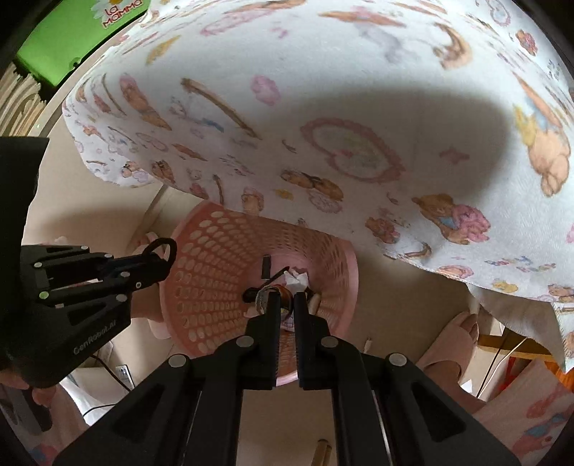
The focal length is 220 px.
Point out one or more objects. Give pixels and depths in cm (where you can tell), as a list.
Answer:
- small orange-brown band (283, 292)
- short black stick (266, 267): 45.2 cm
- teddy-bear print cloth (359, 125): 5.1 cm
- pink perforated basket (215, 272): 35.7 cm
- green box (72, 36)

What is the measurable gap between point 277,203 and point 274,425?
48.2 cm

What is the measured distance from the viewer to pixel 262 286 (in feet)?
1.450

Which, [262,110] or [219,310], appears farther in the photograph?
[219,310]

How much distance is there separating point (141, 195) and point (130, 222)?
2.95 inches

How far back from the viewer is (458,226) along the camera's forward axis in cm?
6.2

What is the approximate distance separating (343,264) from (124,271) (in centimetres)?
20.8

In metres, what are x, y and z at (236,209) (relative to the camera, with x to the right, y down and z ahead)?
(-0.045, -0.029, 0.196)

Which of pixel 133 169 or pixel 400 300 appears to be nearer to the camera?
pixel 133 169

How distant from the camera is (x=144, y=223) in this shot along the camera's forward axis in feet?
1.650

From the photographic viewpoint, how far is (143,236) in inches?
19.74

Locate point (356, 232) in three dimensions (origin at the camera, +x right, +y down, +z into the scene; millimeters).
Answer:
(45, -6, 137)

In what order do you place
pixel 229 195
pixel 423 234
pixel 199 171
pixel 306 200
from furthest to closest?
1. pixel 229 195
2. pixel 199 171
3. pixel 306 200
4. pixel 423 234

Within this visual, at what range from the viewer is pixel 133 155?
177 mm

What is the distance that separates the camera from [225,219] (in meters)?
0.311

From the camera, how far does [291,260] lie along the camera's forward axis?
1.480 ft

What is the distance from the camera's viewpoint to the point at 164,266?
0.158 metres

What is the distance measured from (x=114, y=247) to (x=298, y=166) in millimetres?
567
